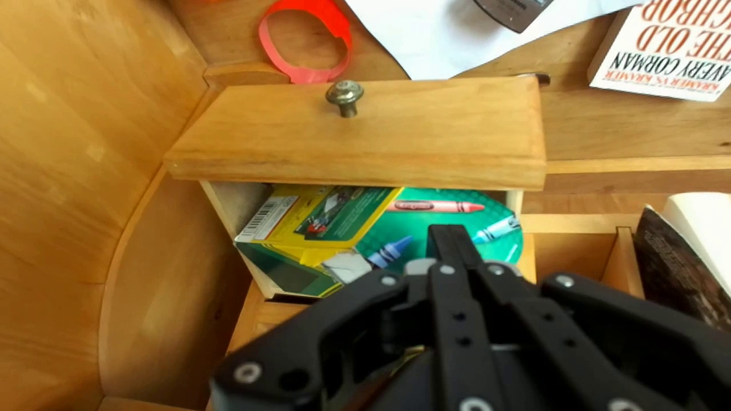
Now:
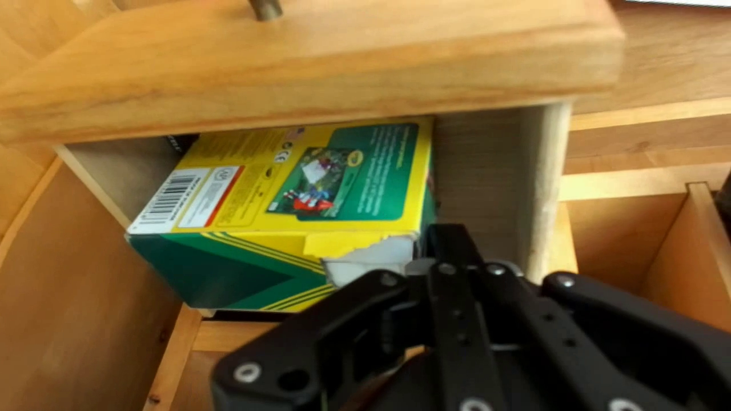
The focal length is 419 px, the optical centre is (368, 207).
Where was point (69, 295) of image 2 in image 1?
[160, 276]
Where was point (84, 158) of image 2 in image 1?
[215, 187]
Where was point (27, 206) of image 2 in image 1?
[139, 208]
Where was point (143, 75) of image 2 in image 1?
[275, 149]
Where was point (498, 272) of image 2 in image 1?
on the gripper
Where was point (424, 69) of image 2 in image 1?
[443, 167]
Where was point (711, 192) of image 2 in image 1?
[632, 234]
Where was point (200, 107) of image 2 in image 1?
[311, 172]
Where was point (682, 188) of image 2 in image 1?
[613, 230]
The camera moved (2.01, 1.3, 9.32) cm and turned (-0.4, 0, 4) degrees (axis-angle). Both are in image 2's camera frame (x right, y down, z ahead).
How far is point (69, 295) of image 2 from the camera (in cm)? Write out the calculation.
Same point in image 1: (160, 276)
Lens distortion: small
Without the rotation = (160, 276) rotated by (0.4, 0, -4) degrees = (165, 287)
Disparity in x = 165 - 69 = 96 px
Pixels from centre = 165 - 368 = -203 px
Depth = (focal length · move right - pixels from centre · move ahead) / disparity = (419 · 2.01 - (-203) · 9.32) / 96 = (842.19 - (-1891.96)) / 96 = 2734.15 / 96 = 28.5 cm
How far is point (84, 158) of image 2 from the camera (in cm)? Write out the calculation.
Same point in image 1: (215, 187)
Lens distortion: small
Without the rotation = (215, 187) rotated by (0.4, 0, -4) degrees = (214, 195)
Disparity in x = 214 - 84 = 130 px
Pixels from centre = 214 - 368 = -154 px
Depth = (focal length · move right - pixels from centre · move ahead) / disparity = (419 · 2.01 - (-154) · 9.32) / 130 = (842.19 - (-1435.28)) / 130 = 2277.47 / 130 = 17.5 cm
